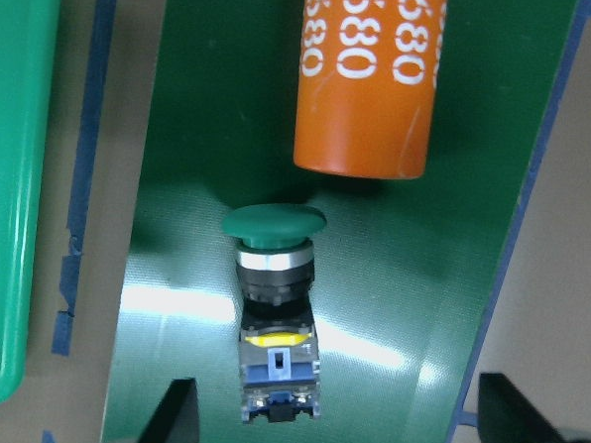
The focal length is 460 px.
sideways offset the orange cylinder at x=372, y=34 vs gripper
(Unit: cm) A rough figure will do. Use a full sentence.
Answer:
Laterally, the orange cylinder lies away from the gripper tips by 1 cm to the right.
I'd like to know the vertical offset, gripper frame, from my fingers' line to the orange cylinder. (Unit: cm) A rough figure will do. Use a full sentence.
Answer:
In end-effector coordinates, the vertical delta from the gripper's pointing axis to the orange cylinder is 11 cm up.
